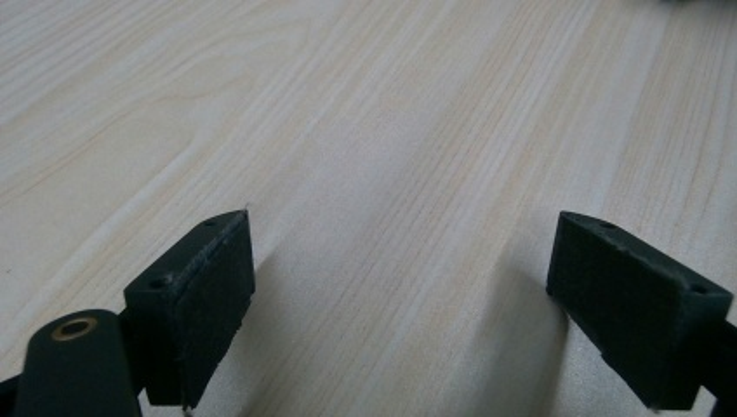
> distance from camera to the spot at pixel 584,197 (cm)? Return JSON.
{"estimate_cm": 11.6}
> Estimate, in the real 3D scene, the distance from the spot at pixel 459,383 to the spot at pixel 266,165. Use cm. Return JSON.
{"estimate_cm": 8.4}
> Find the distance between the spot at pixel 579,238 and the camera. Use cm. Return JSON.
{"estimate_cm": 8.0}
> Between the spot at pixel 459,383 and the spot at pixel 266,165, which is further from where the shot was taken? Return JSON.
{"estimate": "spot at pixel 266,165"}
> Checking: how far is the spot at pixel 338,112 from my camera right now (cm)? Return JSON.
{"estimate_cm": 13.2}
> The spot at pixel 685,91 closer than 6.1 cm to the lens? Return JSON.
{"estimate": false}
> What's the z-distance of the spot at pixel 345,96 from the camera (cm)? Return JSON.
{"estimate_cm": 13.6}
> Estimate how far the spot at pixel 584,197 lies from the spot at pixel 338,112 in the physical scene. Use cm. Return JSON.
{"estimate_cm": 8.5}
